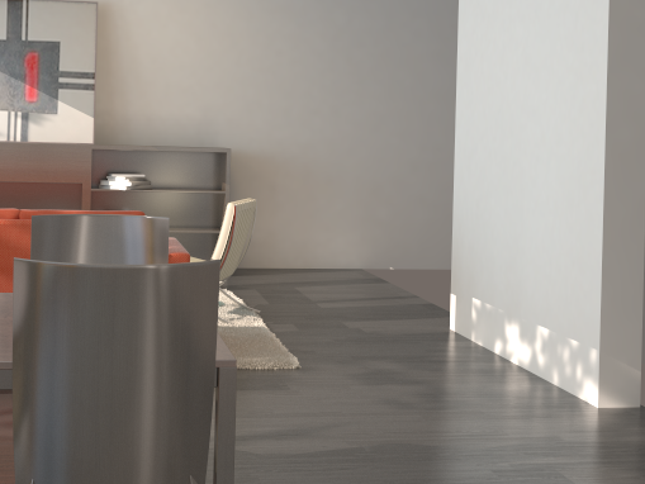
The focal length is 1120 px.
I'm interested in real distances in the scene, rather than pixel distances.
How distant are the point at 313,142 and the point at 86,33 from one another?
2420mm

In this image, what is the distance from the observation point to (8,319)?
3244mm

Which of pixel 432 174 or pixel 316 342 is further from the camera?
pixel 432 174

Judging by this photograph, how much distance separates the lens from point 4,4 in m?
10.1

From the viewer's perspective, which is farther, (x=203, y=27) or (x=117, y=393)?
(x=203, y=27)

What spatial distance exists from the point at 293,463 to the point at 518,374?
7.22 feet

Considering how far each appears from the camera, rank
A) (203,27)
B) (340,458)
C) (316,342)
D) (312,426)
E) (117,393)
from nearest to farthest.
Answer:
(117,393)
(340,458)
(312,426)
(316,342)
(203,27)

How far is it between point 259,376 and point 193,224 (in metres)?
4.81

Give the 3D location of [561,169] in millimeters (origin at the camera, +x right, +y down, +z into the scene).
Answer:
(1260, -386, 5942)

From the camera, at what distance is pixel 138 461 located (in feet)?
8.52

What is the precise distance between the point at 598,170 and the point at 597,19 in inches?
29.3

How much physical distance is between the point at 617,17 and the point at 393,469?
248 cm

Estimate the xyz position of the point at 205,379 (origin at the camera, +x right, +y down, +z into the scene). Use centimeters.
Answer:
(-27, 32, 266)

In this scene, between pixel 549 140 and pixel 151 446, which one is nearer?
pixel 151 446

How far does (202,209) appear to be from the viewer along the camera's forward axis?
10661mm

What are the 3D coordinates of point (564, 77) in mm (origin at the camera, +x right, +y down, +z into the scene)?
(1273, -864, 5897)

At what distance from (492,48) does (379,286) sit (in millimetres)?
3370

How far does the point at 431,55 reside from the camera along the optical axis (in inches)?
439

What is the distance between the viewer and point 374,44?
11012mm

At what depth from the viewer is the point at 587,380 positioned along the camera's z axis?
5675 mm

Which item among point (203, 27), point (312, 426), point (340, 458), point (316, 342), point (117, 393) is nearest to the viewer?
point (117, 393)

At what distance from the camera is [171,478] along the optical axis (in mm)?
2651

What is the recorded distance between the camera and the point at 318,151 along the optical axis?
10995 millimetres
